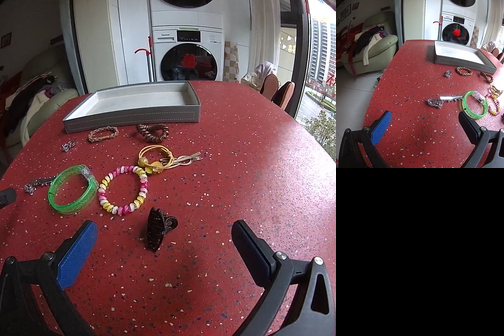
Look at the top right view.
extra depth of the spot at [431, 21] over the star hair clip located at [451, 98] ... 84.8 cm
proximity winner the silver heart pendant located at [434, 102] vs the spot at [391, 43] ... the silver heart pendant located at [434, 102]
the spot at [383, 100]-the spot at [475, 40] closer to camera ... the spot at [383, 100]
lens-to-spot at [383, 71] distance ... 114.5 cm
